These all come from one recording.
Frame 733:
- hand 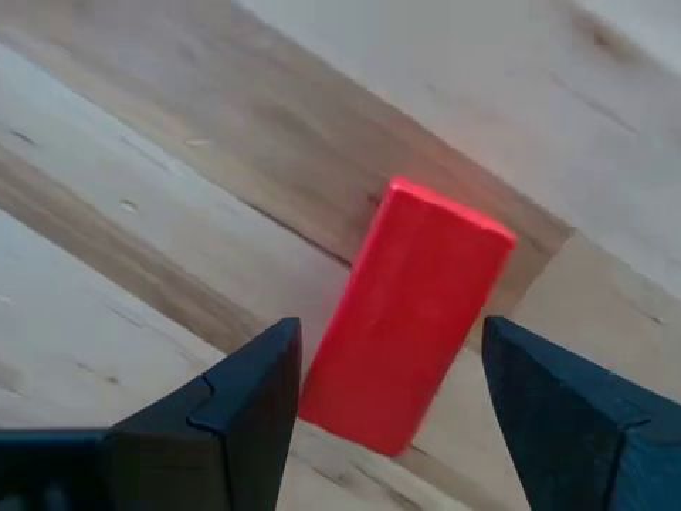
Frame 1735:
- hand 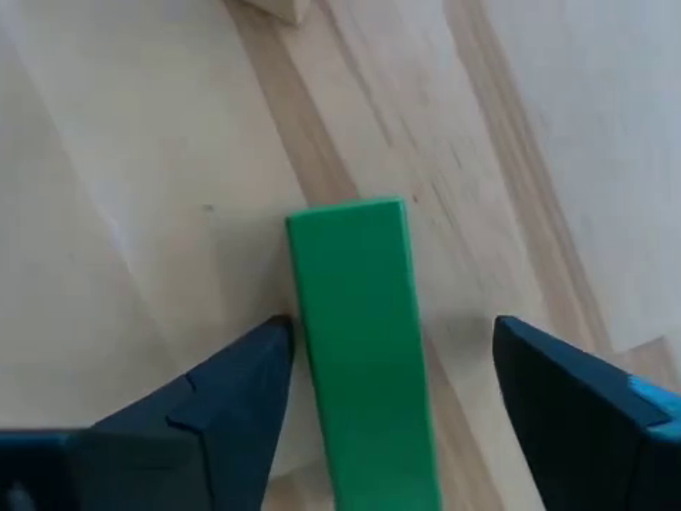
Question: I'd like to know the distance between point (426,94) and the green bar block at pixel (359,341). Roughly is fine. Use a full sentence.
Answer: Point (426,94) and the green bar block at pixel (359,341) are 5 centimetres apart.

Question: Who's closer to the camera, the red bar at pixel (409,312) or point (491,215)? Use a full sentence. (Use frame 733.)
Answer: Between the red bar at pixel (409,312) and point (491,215), the one that comes first in depth is the red bar at pixel (409,312).

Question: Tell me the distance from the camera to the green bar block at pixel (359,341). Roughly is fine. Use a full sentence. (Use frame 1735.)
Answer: Relative to the camera, the green bar block at pixel (359,341) sits at a depth of 9 centimetres.

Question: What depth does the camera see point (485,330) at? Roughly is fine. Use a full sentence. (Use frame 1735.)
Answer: The estimated depth of point (485,330) from the camera is 11 centimetres.

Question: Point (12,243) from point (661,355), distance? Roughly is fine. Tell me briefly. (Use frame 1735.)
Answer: The straight-line distance between point (12,243) and point (661,355) is 15 centimetres.

